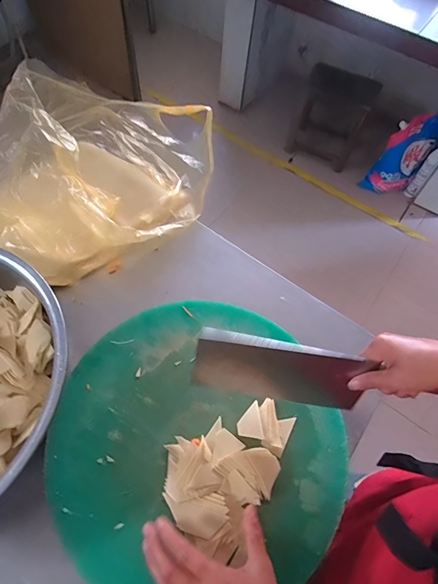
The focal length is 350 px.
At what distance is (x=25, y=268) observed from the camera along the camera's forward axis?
1.608 ft

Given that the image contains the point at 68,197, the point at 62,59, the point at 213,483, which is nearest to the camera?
the point at 213,483

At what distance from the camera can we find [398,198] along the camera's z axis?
188.2 centimetres

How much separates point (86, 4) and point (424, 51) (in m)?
1.614

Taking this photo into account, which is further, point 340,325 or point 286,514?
point 340,325

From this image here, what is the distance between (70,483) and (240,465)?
8.76 inches

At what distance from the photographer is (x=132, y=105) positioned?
2.420 ft

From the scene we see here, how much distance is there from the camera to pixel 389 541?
374 mm

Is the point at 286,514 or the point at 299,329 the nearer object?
the point at 286,514

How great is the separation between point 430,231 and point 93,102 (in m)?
1.764

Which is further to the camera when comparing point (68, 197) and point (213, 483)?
point (68, 197)

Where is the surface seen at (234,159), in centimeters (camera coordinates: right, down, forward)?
(8.0, -67.1, 178.6)

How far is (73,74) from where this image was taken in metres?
2.138

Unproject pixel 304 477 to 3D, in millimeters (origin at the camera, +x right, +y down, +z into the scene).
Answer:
(117, 253, 487)

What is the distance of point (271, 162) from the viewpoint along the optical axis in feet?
6.305

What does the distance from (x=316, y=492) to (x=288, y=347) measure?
0.213 m

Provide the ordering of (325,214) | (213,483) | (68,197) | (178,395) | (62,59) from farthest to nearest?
(62,59), (325,214), (68,197), (178,395), (213,483)

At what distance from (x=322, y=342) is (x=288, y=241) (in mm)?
1261

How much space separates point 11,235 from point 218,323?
373 millimetres

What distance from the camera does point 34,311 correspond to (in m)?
0.506

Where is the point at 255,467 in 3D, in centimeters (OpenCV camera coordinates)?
(4.7, 22.8, 46.0)

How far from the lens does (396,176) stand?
1.773m

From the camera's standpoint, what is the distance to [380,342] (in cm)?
42.8
